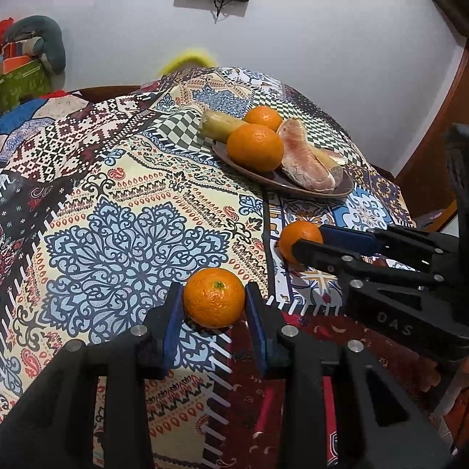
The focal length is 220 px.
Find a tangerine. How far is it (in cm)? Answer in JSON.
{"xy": [214, 293], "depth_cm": 10.4}
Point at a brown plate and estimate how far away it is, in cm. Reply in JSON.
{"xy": [278, 175], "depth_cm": 24.9}
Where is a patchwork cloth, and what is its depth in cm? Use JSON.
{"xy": [107, 204], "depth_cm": 15.8}
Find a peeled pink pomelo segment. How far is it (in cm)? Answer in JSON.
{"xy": [300, 163], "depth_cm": 23.2}
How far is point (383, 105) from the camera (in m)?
1.19
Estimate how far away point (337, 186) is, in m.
0.25
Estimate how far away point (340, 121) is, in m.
1.39
